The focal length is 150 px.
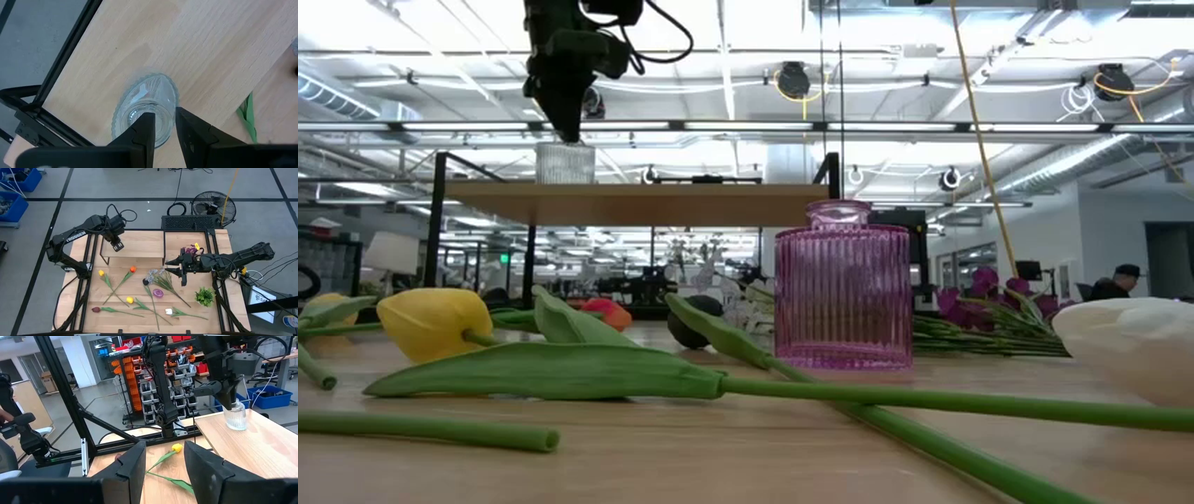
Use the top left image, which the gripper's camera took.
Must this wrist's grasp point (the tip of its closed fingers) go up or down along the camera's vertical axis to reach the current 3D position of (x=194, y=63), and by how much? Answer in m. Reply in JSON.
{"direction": "up", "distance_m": 0.043}

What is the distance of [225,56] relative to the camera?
15.9 centimetres

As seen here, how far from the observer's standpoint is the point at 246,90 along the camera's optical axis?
0.162 metres

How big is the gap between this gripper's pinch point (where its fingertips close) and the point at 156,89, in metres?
0.051

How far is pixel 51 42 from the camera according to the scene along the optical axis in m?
1.147

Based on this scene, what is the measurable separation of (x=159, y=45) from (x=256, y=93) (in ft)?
0.839

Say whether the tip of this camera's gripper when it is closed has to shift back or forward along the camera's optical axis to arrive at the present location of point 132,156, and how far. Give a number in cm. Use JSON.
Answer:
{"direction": "back", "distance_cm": 7.2}

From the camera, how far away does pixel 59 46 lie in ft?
3.756

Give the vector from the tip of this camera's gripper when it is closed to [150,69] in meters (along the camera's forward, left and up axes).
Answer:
(0.058, 0.010, 0.037)

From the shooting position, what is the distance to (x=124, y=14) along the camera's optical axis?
0.161m

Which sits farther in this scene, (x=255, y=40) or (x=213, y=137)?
(x=255, y=40)

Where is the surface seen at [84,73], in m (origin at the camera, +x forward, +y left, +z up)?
(0.176, 0.077, 0.015)

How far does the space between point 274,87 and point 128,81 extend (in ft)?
0.983

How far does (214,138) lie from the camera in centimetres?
6.2

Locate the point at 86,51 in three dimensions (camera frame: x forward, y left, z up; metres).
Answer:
(0.171, 0.072, 0.038)

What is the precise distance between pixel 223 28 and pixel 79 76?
6.63 inches

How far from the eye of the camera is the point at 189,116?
0.088 meters

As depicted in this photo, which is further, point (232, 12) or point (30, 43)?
point (30, 43)

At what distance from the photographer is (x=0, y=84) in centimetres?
124.7

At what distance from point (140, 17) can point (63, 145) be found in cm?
17.9

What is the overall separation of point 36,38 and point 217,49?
141.7cm

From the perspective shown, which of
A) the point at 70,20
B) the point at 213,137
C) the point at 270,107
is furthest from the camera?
the point at 70,20

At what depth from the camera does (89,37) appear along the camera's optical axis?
168 mm

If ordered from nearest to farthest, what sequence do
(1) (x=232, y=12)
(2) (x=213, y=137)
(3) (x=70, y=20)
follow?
1. (2) (x=213, y=137)
2. (1) (x=232, y=12)
3. (3) (x=70, y=20)

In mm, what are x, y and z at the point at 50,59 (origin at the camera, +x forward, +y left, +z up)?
(1167, 774, 204)

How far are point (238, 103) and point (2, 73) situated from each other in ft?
5.530
